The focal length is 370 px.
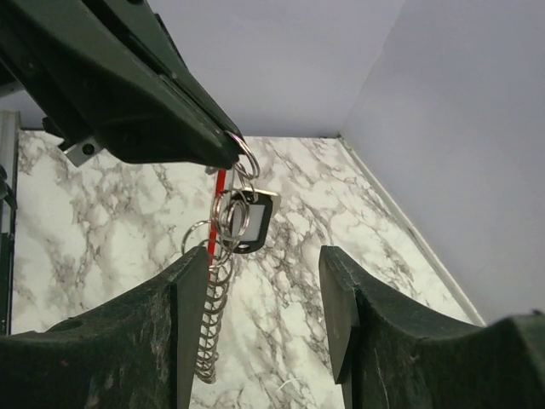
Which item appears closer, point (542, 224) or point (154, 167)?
point (542, 224)

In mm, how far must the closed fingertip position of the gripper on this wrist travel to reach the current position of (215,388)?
378

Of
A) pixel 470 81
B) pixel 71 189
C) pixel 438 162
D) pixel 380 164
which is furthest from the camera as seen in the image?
pixel 380 164

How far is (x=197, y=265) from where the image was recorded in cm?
12.6

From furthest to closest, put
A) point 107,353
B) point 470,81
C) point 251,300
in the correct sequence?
point 470,81, point 251,300, point 107,353

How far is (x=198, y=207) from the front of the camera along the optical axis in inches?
25.86

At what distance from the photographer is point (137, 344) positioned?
7.5cm

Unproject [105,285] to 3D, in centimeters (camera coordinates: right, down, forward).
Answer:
(-22.7, 11.1, 50.5)

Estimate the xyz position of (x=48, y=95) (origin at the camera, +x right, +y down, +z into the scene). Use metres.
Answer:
(-0.106, -0.051, 0.176)

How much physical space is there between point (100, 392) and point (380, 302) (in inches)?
2.33

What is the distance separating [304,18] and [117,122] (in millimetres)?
679

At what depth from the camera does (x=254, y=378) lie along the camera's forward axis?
0.478 m

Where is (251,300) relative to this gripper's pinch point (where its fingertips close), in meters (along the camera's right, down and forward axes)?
(-0.028, 0.126, 0.411)

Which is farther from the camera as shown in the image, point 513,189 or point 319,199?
point 319,199

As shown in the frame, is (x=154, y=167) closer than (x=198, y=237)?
No

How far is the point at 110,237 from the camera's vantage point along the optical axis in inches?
22.02

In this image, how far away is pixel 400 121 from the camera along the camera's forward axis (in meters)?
0.834

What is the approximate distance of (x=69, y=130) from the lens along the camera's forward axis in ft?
0.610

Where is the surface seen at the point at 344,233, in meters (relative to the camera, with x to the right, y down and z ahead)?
(0.143, 0.058, 0.729)

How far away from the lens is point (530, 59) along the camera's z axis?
0.581 meters

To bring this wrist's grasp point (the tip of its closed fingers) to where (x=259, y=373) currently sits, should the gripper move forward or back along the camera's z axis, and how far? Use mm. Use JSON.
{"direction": "forward", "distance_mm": 336}

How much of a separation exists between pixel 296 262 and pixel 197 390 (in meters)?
0.267

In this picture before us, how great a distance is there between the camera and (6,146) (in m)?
0.614

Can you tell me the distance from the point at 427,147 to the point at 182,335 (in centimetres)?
77.3

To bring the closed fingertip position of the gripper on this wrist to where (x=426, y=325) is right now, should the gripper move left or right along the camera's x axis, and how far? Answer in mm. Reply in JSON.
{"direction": "right", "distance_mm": 32}

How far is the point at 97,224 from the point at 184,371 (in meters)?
0.518

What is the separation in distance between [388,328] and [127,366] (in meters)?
0.049
